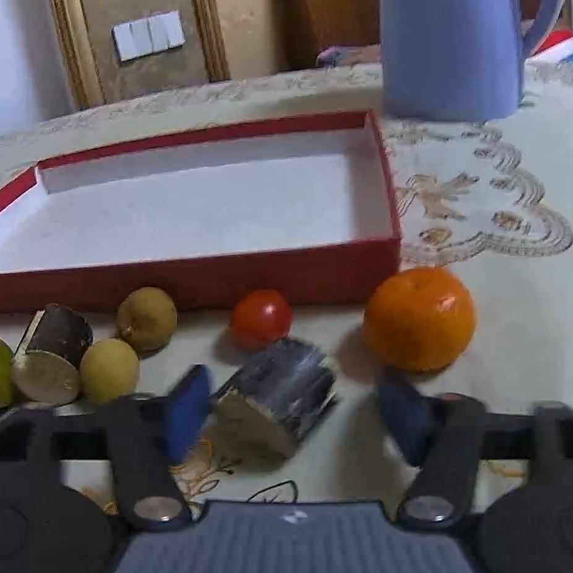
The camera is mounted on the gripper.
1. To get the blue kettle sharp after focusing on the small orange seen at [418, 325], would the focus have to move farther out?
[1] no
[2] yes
2
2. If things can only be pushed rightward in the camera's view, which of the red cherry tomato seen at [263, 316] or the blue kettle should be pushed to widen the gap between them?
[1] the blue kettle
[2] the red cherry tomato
1
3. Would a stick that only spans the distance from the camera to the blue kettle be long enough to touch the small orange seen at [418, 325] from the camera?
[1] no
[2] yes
2
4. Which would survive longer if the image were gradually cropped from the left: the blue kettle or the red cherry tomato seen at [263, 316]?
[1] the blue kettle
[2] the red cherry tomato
1
